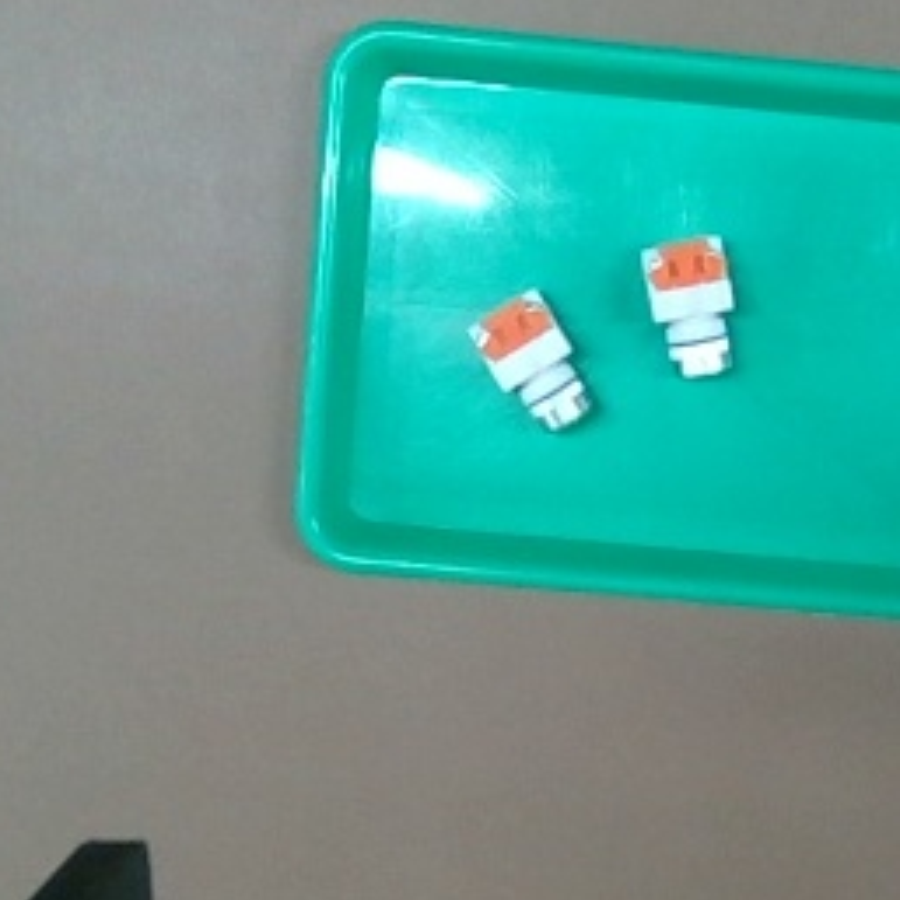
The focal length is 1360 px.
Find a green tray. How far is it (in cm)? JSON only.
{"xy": [842, 478], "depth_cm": 66.3}
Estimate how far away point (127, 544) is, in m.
0.658
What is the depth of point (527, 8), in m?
0.638
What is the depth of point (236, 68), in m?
0.637
